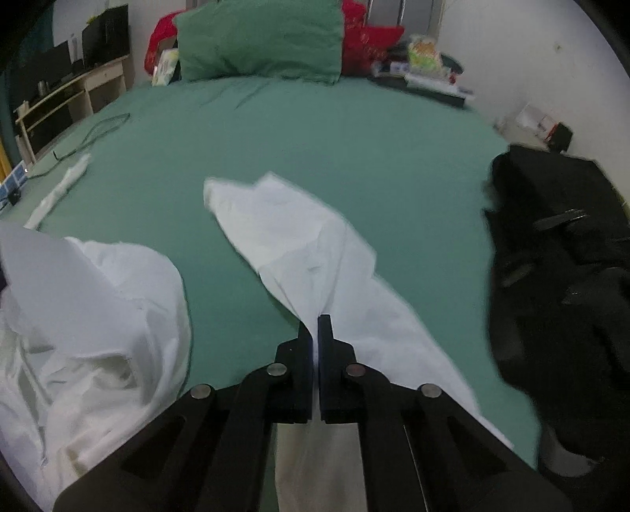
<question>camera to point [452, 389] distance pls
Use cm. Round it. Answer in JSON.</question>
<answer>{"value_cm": 12}</answer>
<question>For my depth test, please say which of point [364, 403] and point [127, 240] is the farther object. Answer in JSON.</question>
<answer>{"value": "point [127, 240]"}</answer>
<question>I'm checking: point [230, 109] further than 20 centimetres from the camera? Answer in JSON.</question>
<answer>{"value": true}</answer>
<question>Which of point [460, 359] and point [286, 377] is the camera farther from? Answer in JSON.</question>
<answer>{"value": "point [460, 359]"}</answer>
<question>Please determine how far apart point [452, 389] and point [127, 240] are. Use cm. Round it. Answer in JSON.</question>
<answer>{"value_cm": 29}</answer>
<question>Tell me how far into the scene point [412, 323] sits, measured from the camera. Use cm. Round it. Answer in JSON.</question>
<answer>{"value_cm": 14}</answer>
